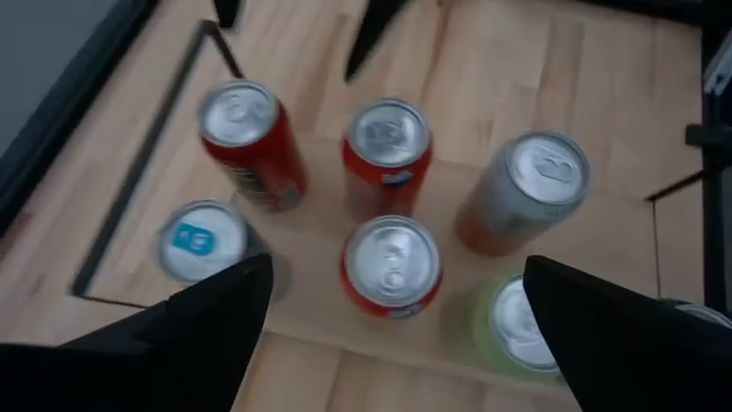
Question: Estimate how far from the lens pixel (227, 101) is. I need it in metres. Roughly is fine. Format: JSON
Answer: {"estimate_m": 0.26}

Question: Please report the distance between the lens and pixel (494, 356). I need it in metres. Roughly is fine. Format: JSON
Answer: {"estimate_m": 0.21}

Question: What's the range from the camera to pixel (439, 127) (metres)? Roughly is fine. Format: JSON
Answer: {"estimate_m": 0.44}

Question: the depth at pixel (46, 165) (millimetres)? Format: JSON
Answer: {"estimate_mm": 420}

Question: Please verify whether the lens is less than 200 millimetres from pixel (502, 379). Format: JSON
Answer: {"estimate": false}

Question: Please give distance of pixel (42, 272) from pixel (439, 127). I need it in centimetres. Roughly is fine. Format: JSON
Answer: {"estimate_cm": 46}

